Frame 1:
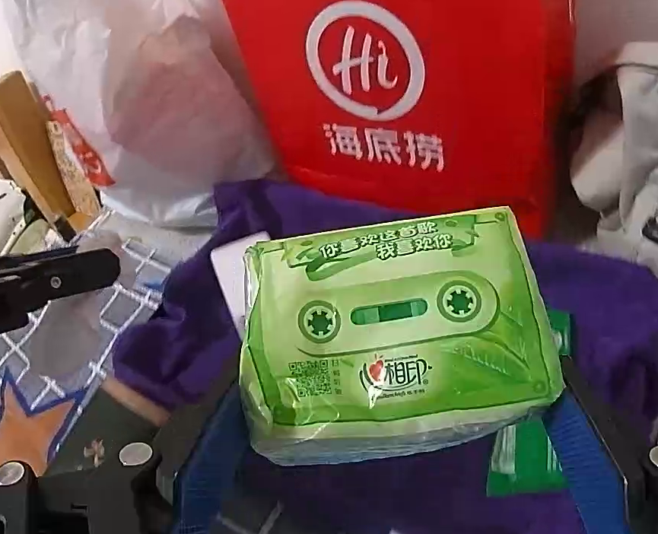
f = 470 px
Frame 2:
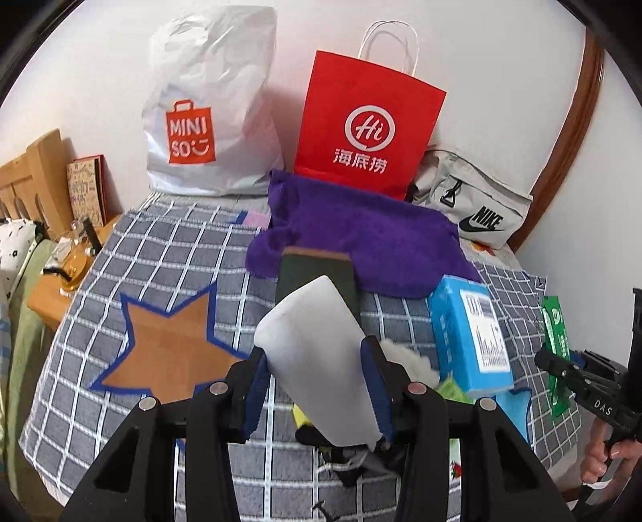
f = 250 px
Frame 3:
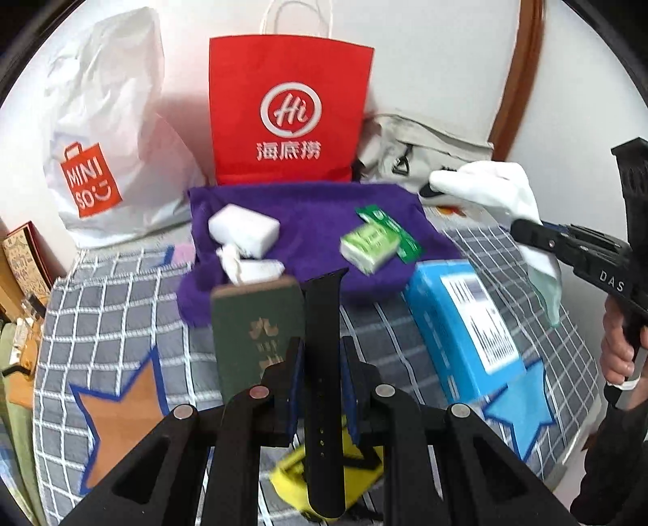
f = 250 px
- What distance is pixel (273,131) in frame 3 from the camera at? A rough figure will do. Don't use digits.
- three hundred four millimetres
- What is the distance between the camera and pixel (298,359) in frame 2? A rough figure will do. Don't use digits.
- one hundred eight millimetres
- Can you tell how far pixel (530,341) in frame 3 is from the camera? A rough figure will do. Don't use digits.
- two hundred fifty-six millimetres
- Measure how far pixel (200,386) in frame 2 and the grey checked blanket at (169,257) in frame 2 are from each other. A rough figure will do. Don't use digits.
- one hundred eighty-one millimetres
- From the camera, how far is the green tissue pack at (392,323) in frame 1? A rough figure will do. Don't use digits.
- one hundred four millimetres
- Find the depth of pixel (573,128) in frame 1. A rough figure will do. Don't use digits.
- two hundred ninety-five millimetres
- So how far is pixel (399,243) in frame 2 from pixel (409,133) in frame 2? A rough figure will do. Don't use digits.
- one hundred ninety-eight millimetres
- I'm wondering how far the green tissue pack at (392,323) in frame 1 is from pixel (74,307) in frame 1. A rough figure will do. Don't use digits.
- four hundred twenty-eight millimetres
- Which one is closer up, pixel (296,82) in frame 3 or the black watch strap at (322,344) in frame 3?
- the black watch strap at (322,344) in frame 3
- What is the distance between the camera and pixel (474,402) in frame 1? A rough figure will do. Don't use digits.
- ninety-five millimetres
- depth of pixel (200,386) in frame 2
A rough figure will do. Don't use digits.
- two hundred two millimetres
